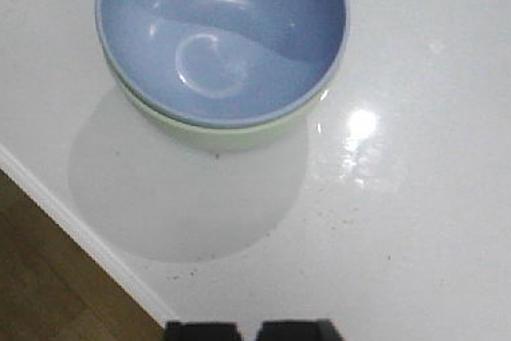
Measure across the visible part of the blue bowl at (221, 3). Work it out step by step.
Real span ≈ 13.4 cm
Opposite edges: (97, 16), (346, 16)
Span in pixels = 346 - 97 = 249 px
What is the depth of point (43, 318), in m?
1.13
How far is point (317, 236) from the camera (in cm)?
37.6
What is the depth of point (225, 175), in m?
0.39
